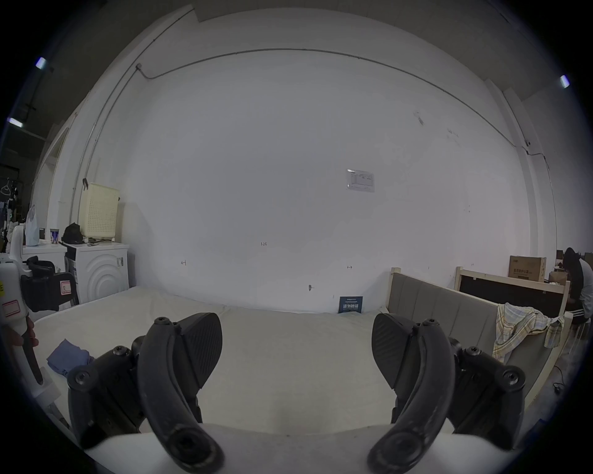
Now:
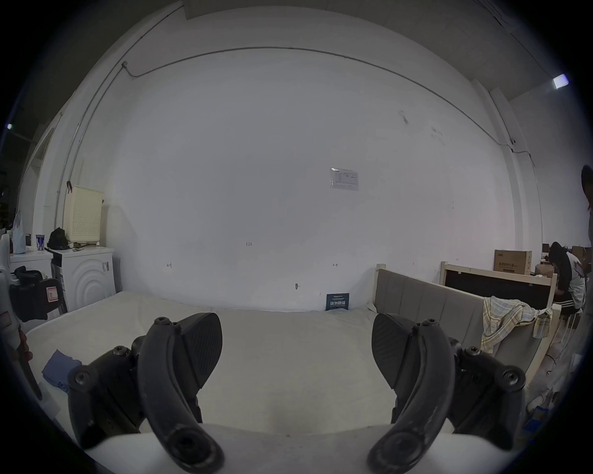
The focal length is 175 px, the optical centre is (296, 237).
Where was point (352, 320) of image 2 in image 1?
[363, 323]
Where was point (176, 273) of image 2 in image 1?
[190, 271]
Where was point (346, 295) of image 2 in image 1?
[360, 298]
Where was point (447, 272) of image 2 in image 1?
[462, 278]
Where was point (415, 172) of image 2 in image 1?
[431, 174]
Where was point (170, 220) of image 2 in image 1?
[186, 218]
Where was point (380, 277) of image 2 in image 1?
[394, 281]
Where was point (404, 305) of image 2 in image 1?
[417, 310]
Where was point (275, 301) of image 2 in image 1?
[287, 302]
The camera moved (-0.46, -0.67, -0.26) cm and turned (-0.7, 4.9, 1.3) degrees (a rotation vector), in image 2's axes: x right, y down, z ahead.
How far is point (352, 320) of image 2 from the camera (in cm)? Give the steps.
Match in image 1: (363, 323)
Lens distortion: too large to triangulate
Estimated depth ≈ 98.7 cm
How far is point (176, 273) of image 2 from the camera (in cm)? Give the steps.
Match in image 1: (190, 271)
Lens distortion: too large to triangulate
Estimated depth ≈ 111.0 cm
